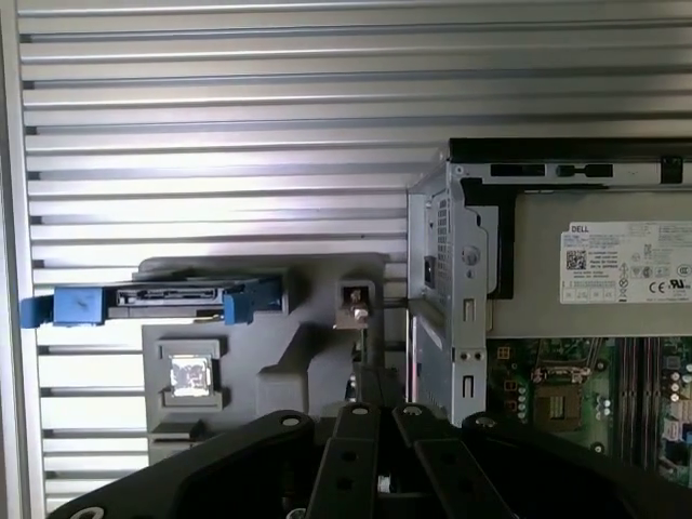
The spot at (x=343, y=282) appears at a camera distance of 0.34 m.
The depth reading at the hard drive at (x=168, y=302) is 0.23 m.
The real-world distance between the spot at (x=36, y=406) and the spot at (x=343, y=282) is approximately 0.31 m.
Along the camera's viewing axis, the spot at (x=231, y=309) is 0.22 m out.
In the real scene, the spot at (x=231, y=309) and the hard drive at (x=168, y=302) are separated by 0.04 m, point to point.
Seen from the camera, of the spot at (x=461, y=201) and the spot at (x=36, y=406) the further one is the spot at (x=36, y=406).
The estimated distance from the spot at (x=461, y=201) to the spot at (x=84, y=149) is 0.34 m.
